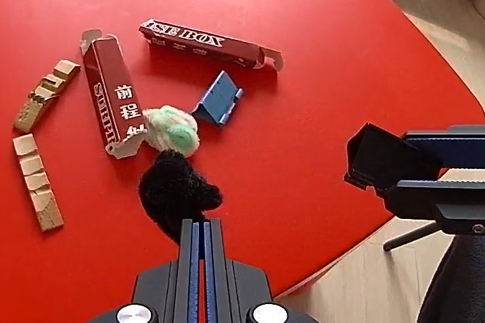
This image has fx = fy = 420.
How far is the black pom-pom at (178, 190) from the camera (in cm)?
13.1
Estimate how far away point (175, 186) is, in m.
0.122
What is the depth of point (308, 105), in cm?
27.3
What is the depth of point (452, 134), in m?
0.149
